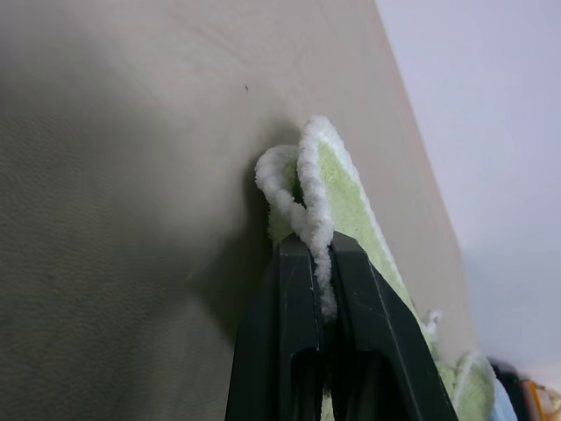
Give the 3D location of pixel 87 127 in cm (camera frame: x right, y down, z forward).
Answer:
(-4.2, -1.8, 7.5)

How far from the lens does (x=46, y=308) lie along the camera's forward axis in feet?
0.209

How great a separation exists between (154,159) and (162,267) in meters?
0.027

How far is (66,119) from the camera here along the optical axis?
0.072 m

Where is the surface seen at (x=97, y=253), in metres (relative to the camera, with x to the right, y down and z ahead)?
(-0.038, 0.009, 0.072)

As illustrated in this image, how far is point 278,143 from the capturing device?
14.0 cm

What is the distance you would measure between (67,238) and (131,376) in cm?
3.2

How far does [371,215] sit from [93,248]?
0.139m

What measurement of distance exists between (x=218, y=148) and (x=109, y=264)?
4.9 cm

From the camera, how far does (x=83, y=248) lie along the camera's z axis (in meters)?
0.070

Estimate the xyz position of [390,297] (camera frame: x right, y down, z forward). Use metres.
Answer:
(0.022, 0.017, 0.070)

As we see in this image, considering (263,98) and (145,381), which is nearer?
(145,381)

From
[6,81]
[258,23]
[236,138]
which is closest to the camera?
[6,81]

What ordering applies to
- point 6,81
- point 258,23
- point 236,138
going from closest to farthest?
point 6,81, point 236,138, point 258,23

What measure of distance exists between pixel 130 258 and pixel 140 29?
0.061 m

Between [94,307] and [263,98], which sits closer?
[94,307]

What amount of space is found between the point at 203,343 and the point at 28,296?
4.2 centimetres

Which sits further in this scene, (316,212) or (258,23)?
(258,23)

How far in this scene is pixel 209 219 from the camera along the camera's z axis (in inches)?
3.88

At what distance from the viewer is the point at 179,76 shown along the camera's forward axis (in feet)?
0.329

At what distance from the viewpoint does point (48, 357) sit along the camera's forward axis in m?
0.062

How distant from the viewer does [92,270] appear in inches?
2.78

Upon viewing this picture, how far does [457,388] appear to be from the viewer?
0.711 feet
